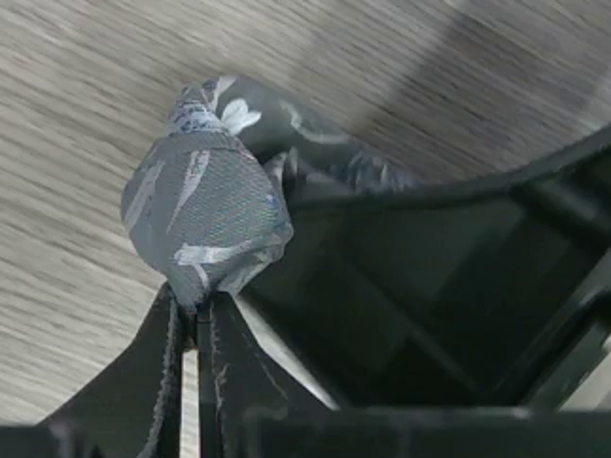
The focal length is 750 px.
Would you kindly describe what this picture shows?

A dark gripper pinches a bunched piece of grey patterned fabric beside a dark open container on a surface with a wood-grain look.

Let me know the depth of the spot at (133, 144). A rough figure will do.

about 19 centimeters

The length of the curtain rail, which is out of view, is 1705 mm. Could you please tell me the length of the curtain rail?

The curtain rail is 1705 mm long.

Depth to the point near (209, 195), please. A rough figure will do.

about 13 centimeters

Which is nearer to the camera, would you say: the spot at (356, 328) or the spot at (86, 371)?

the spot at (356, 328)

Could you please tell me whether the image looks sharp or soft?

Rather soft and slightly blurry

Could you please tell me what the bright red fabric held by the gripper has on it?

The fabric is actually grey rather than bright red, and it has a pale printed pattern on it.

